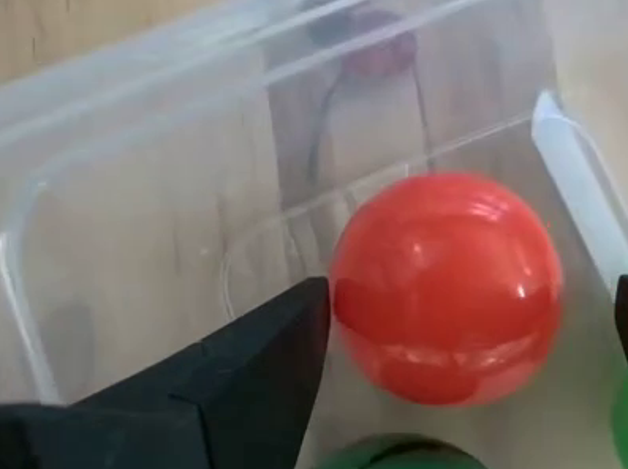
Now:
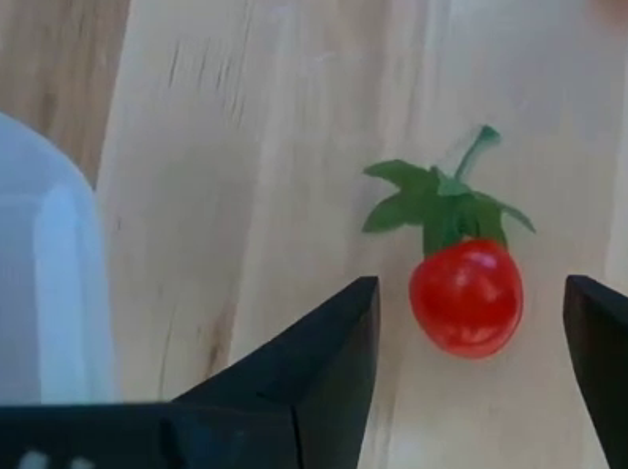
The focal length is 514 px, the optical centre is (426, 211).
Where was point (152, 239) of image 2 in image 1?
[623, 130]
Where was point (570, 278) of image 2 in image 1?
on the gripper
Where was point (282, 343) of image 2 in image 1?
on the gripper
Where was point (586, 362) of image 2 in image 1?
on the gripper
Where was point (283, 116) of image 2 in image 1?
out of view
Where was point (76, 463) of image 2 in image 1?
on the gripper
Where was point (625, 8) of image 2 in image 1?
out of view
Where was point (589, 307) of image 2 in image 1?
on the gripper
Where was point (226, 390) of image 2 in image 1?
on the gripper
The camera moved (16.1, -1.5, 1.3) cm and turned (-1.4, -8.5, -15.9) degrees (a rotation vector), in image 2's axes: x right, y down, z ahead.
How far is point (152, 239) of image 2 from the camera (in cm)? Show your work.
Same point in image 1: (623, 130)
Lens distortion: small
Without the rotation = (623, 130) rotated by (1.4, 8.5, 15.9) degrees = (734, 183)
Disparity in x = 734 − 152 = 582 px
Pixels from centre = 734 − 426 = 308 px
Depth = (focal length × move right − pixels from centre × move ahead) ÷ disparity = (514 × 16.1 − 308 × 1.3) ÷ 582 = (8275.4 − 400.4) ÷ 582 = 7875 ÷ 582 = 13.5 cm
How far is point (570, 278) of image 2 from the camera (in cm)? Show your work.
Same point in image 1: it moves with the camera, so can't triangulate
Estimated depth ≈ 10.6 cm
